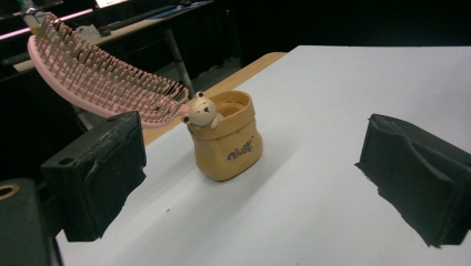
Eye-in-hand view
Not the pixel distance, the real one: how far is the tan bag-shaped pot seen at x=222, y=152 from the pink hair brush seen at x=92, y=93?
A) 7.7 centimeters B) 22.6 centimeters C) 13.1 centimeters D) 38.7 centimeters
C
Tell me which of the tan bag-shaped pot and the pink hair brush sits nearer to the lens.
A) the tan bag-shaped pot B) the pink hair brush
B
